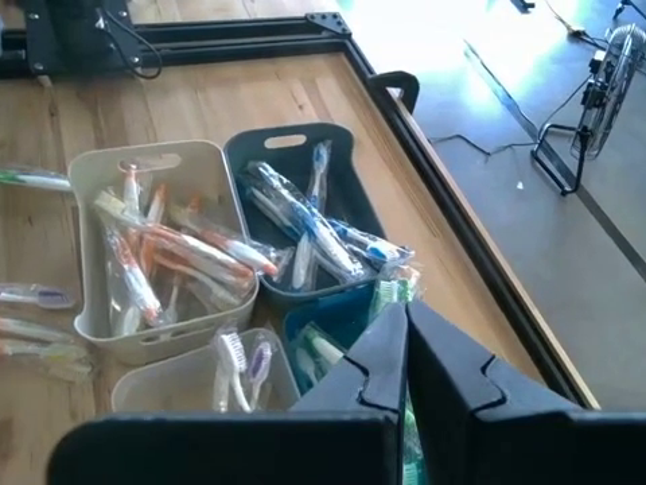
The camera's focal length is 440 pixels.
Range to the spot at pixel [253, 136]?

0.482m

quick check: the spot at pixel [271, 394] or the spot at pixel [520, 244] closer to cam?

the spot at pixel [271, 394]

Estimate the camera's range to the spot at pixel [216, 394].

0.337m

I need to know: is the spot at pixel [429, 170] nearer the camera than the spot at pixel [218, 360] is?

no

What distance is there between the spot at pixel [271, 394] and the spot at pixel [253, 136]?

0.270m

